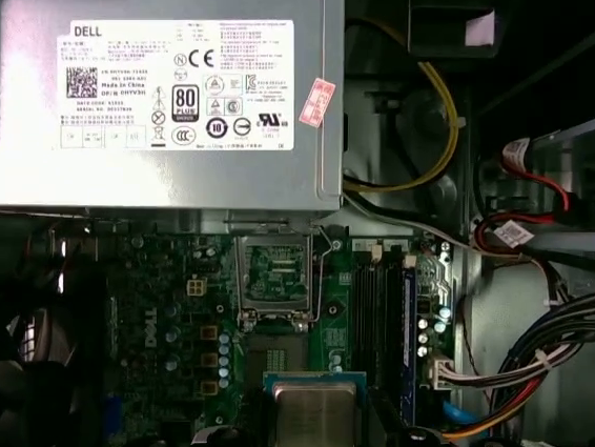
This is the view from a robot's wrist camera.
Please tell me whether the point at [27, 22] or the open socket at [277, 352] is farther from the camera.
the open socket at [277, 352]
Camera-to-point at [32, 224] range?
194 millimeters
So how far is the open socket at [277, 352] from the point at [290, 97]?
186 millimeters
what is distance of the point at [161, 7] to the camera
136 millimeters
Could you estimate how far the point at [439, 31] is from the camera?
144 millimeters
